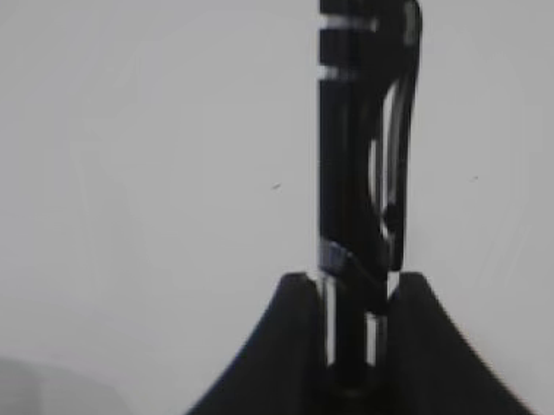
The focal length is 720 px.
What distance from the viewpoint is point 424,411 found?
0.079 m

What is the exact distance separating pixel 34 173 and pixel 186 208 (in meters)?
0.128

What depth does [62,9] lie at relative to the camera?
706mm

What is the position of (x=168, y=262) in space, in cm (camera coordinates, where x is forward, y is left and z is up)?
(40.2, 5.8, -2.9)

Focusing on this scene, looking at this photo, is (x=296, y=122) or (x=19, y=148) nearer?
(x=296, y=122)

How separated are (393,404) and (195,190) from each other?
1.152ft

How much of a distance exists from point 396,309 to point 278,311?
0.017 metres

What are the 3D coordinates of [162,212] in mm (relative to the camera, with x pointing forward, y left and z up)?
(434, 66, -2)

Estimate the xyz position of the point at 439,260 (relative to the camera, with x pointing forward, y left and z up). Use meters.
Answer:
(0.354, -0.080, -0.027)

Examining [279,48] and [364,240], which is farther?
[279,48]

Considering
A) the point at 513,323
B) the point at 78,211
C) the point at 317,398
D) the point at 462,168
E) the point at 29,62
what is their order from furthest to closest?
the point at 29,62 > the point at 78,211 > the point at 462,168 > the point at 513,323 > the point at 317,398

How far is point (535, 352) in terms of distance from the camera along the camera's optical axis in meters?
0.303

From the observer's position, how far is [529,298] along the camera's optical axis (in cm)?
32.4

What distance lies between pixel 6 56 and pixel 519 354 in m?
0.522

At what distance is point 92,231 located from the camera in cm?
43.7

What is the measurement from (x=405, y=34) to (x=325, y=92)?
1.5 centimetres

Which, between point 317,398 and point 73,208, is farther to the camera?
point 73,208

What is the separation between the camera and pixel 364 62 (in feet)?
0.336

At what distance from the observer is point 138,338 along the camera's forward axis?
1.199ft

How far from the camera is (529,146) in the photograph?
401 mm

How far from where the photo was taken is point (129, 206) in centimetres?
44.7

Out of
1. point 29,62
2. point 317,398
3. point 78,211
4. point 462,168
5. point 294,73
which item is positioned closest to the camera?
point 317,398

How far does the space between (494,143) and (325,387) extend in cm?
32.8
